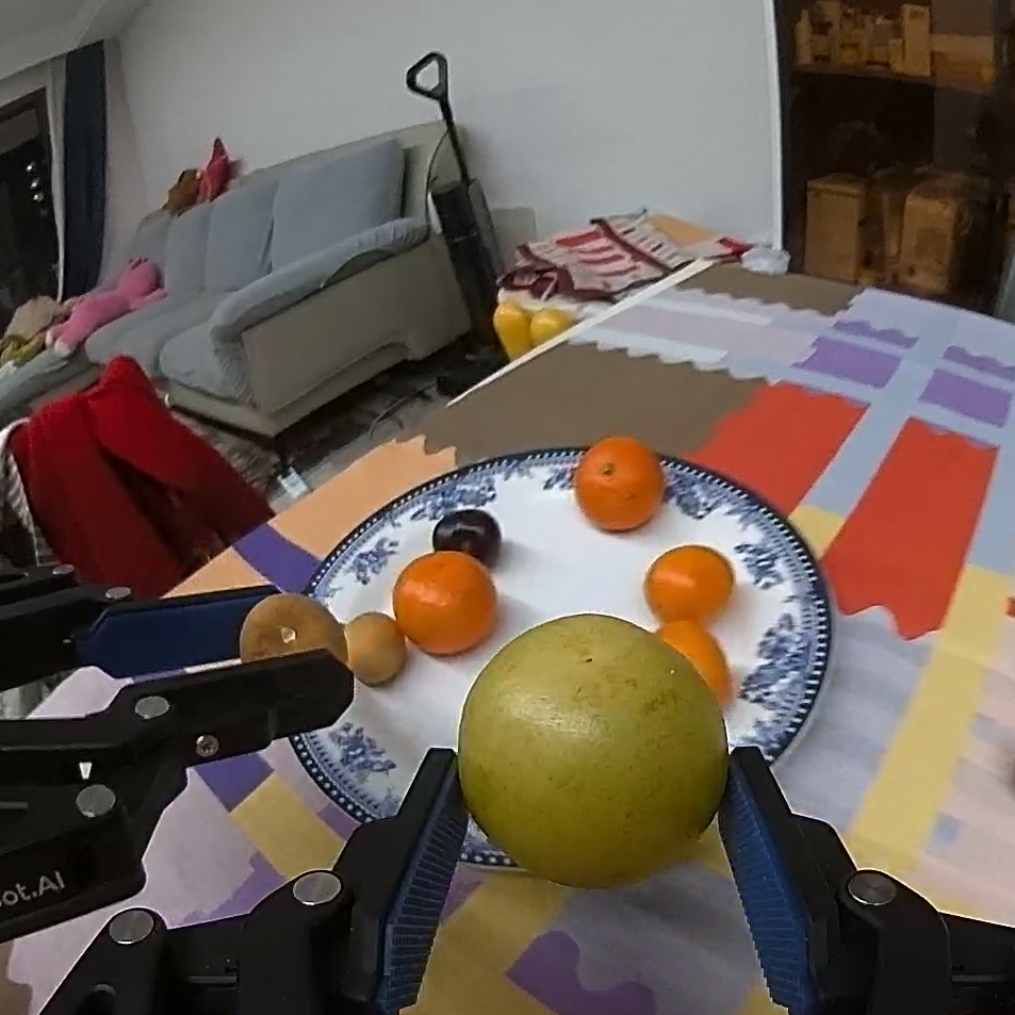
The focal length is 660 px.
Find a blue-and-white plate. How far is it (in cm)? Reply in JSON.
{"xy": [556, 567], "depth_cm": 28.3}
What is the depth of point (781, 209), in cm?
108.3
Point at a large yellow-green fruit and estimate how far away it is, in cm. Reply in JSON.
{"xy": [591, 739], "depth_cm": 9.3}
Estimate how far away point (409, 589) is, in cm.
23.6
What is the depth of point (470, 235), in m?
1.687
